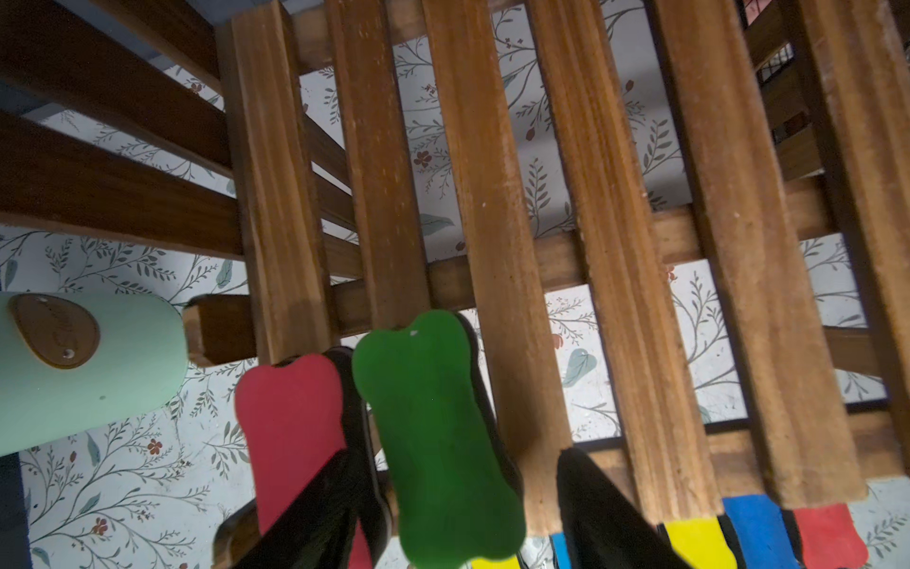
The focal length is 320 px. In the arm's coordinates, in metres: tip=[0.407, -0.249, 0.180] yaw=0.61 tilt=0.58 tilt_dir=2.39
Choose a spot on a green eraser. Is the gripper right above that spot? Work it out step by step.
Green eraser: pixel (415, 366)
Spot straight below the gripper: (455, 464)
Offset right in the image ≈ -0.011 m
Offset up in the image ≈ 0.027 m
Image right, in the arm's axes = (cos(yaw), sin(yaw)) = (cos(0.61), sin(0.61)) = (0.820, 0.573)
Image up, in the arm's axes = (-sin(yaw), cos(yaw)) = (-0.573, 0.820)
Move = offset right × image right + offset up × image up = -0.011 × (0.820, 0.573) + 0.027 × (-0.573, 0.820) = (-0.024, 0.016) m
Target = tip + move = (0.407, -0.249) + (-0.024, 0.016) = (0.383, -0.233) m
Distance to move = √((-0.024)² + 0.016²) = 0.029 m
Lined up (within 0.02 m)? 0.029 ≥ 0.02, so no
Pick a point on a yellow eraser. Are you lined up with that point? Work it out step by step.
Yellow eraser: pixel (696, 536)
Spot straight below the gripper: (455, 464)
Offset right in the image ≈ 0.144 m
Offset up in the image ≈ -0.097 m
Image right, in the arm's axes = (cos(yaw), sin(yaw)) = (cos(0.61), sin(0.61)) = (0.820, 0.573)
Image up, in the arm's axes = (-sin(yaw), cos(yaw)) = (-0.573, 0.820)
Move = offset right × image right + offset up × image up = 0.144 × (0.820, 0.573) + (-0.097) × (-0.573, 0.820) = (0.174, 0.003) m
Target = tip + move = (0.407, -0.249) + (0.174, 0.003) = (0.581, -0.246) m
Distance to move = √(0.174² + 0.003²) = 0.174 m
Lined up (within 0.02 m)? 0.174 ≥ 0.02, so no
